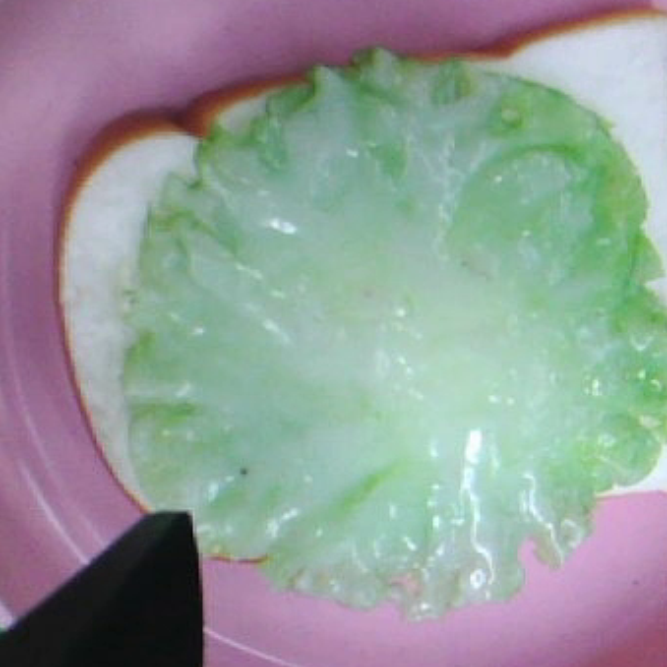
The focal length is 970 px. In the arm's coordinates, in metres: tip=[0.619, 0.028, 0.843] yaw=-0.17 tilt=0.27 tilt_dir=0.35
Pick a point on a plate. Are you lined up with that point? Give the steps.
Plate: pixel (138, 0)
Where the gripper would land: (334, 391)
Offset right in the image ≈ -0.035 m
Offset up in the image ≈ 0.074 m
Image right, in the arm's axes = (cos(yaw), sin(yaw)) = (cos(-0.17), sin(-0.17)) = (0.986, -0.169)
Image up, in the arm's axes = (-sin(yaw), cos(yaw)) = (0.169, 0.986)
Move = offset right · image right + offset up · image up = -0.035 · (0.986, -0.169) + 0.074 · (0.169, 0.986) = (-0.022, 0.079) m
Goal = tip + move = (0.619, 0.028) + (-0.022, 0.079) = (0.597, 0.107) m
Distance to move = √((-0.022)² + 0.079²) = 0.082 m
Lined up (within 0.02 m)? 0.082 ≥ 0.02, so no
